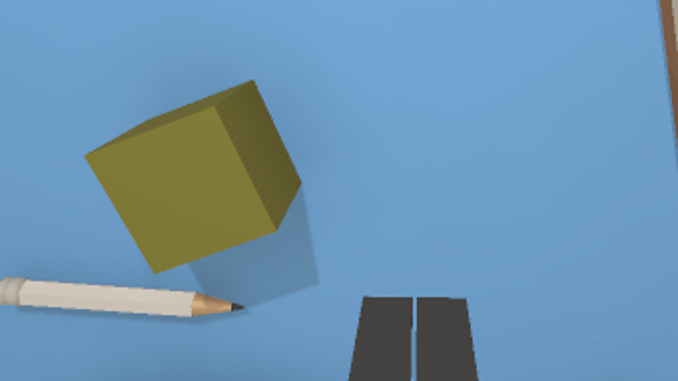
Depth reading at the block at 198,178?
A) 17.8cm B) 38.2cm C) 8.3cm
A) 17.8cm
Give me the range from the camera to the pencil at 108,298.
A) 23.8cm B) 38.6cm
A) 23.8cm
Which of these two is further from the camera: the spot at 609,242, the spot at 274,378?
A) the spot at 609,242 B) the spot at 274,378
B) the spot at 274,378
Let me check the distance from the spot at 274,378 to the pencil at 108,298.
A) 7.5cm B) 2.7cm C) 3.8cm D) 5.4cm
A) 7.5cm
